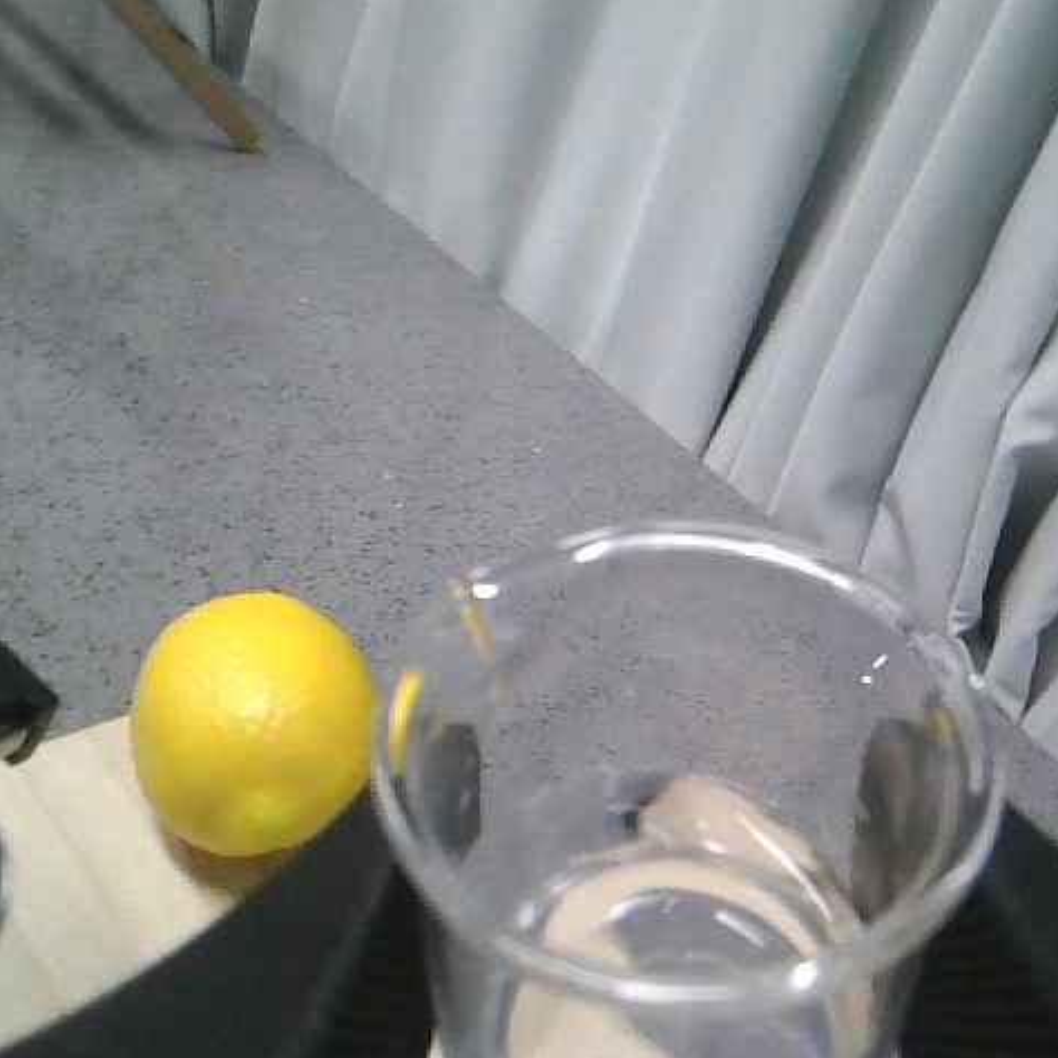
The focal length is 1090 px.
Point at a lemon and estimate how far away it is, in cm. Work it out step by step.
Pixel: (255, 697)
Endpoints: (253, 592), (253, 853)
Apparent size = 853 - 592 = 261 px
Real size ≈ 7.4 cm
Depth = focal length × real size / apparent size = 1090 × 7.4 / 261 = 30.9 cm
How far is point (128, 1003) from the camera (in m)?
0.067
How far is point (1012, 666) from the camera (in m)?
0.551
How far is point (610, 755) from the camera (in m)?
0.118
